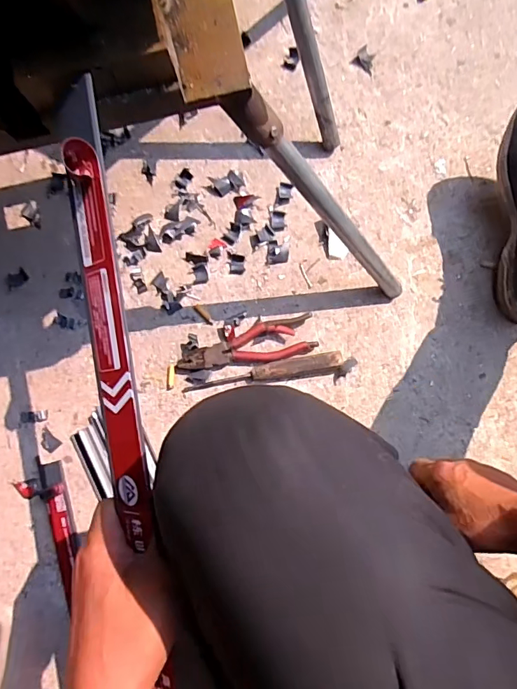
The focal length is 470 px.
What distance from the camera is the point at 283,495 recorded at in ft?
0.670

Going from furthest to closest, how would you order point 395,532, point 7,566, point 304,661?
point 7,566
point 395,532
point 304,661

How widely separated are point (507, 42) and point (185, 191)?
0.517 metres

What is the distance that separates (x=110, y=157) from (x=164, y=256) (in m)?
0.176

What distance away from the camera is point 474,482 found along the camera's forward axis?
1.334 feet

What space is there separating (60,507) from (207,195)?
48.7cm

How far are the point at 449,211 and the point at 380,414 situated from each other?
12.08 inches

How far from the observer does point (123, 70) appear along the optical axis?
0.332 metres

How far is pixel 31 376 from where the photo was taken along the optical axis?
26.72 inches

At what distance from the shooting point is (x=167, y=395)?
0.667 metres

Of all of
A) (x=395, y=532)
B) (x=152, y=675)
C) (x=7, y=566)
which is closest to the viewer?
(x=395, y=532)

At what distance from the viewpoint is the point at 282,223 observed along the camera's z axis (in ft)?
2.241

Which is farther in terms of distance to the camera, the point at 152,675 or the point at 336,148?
the point at 336,148

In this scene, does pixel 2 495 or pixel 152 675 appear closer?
pixel 152 675

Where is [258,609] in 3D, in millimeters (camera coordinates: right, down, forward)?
(0, 114, 201)

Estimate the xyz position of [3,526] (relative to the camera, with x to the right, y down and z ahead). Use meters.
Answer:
(-0.356, 0.254, 0.651)

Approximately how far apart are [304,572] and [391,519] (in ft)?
0.171

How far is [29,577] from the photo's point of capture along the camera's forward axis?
64.6cm

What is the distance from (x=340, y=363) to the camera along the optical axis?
63.8cm

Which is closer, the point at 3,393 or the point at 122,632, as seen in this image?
the point at 122,632

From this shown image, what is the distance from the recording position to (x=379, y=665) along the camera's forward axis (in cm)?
20.5

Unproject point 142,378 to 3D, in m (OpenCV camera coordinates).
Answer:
(-0.166, 0.049, 0.671)

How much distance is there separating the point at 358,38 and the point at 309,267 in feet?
1.159
